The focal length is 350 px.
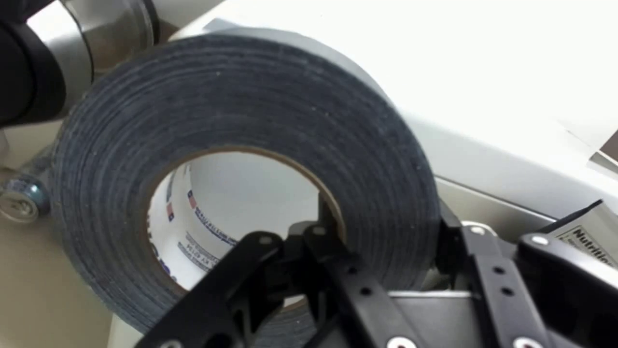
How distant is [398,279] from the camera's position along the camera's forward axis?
0.146 metres

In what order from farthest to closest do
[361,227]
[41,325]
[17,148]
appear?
1. [17,148]
2. [41,325]
3. [361,227]

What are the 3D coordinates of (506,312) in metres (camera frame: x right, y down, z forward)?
(0.044, 0.031, 0.079)

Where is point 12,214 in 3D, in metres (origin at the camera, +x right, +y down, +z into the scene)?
(-0.398, 0.052, 0.472)

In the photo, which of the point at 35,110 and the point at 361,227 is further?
the point at 35,110

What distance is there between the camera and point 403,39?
0.476m

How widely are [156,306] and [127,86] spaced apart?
3.91 inches

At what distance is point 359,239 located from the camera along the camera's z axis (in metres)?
0.139

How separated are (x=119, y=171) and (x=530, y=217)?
0.265m

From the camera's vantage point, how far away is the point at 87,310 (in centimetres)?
44.8

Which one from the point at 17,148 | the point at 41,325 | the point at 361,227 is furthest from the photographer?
the point at 17,148

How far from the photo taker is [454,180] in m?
0.238

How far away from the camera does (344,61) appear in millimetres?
118

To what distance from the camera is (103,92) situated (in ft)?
0.388

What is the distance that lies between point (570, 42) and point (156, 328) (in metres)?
0.603

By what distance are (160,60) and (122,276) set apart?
9.6 centimetres

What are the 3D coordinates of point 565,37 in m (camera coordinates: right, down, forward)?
(0.347, -0.187, 0.483)

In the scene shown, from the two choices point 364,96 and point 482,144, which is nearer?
point 364,96

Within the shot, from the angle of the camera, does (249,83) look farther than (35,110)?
No

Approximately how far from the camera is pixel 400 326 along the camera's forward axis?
0.074 m

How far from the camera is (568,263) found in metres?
0.106

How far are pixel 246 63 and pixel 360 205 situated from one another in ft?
0.211

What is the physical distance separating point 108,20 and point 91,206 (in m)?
0.290
